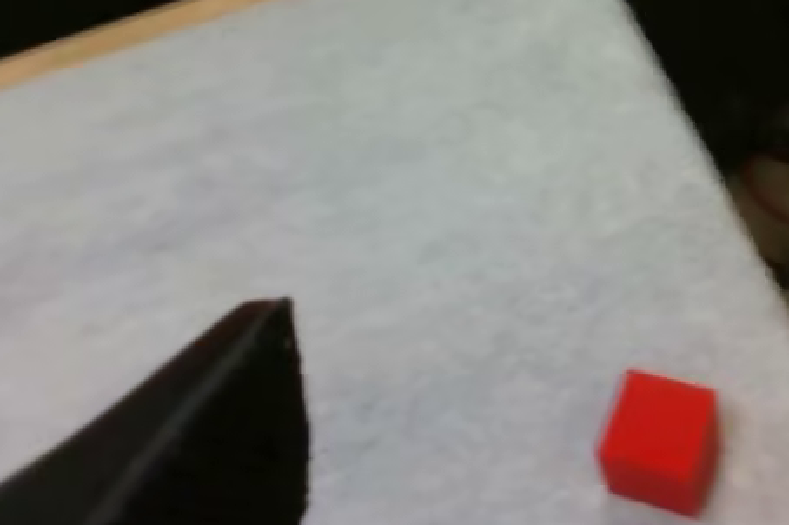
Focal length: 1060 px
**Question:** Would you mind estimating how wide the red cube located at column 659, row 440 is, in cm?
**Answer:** 5

